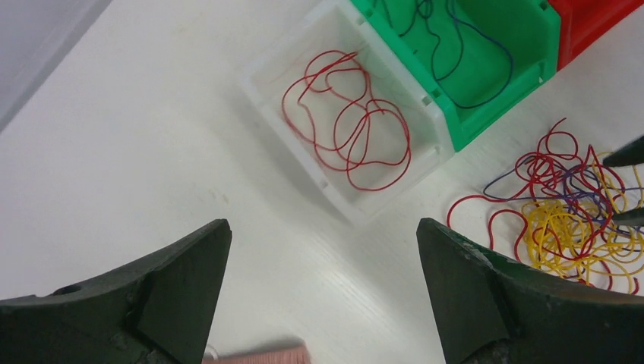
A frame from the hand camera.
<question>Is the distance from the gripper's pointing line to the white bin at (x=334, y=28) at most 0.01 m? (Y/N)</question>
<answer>N.</answer>
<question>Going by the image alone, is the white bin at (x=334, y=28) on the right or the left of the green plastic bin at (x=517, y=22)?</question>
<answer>left</answer>
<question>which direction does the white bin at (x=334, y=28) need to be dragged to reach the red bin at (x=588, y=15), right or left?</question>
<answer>right</answer>
